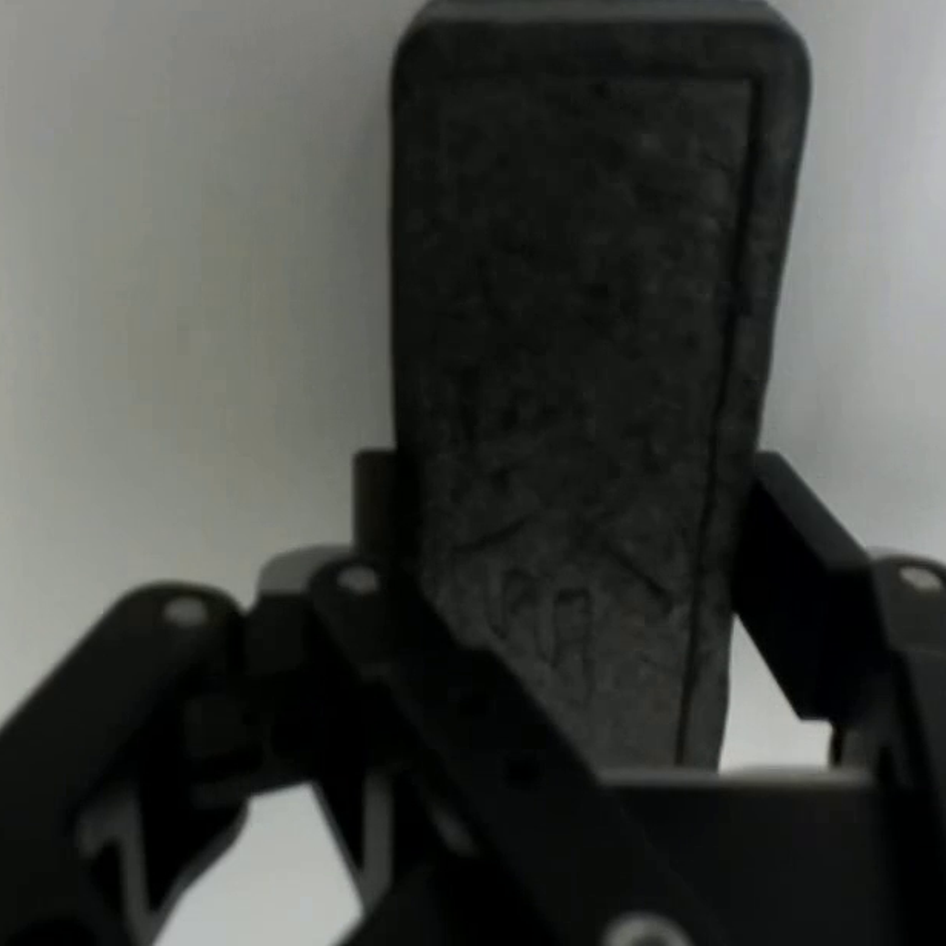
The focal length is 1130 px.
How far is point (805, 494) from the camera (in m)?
0.149
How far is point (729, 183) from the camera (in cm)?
13.4
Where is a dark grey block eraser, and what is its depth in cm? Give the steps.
Location: (599, 113)
Edge pixels: (394, 370), (764, 385)
Span in pixels = √((764 − 394)² + (385 − 370)²) = 370 px
Real span ≈ 4.7 cm
Depth = focal length × real span / span in pixels = 1130 × 4.7 / 370 = 14.4 cm
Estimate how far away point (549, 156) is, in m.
0.134
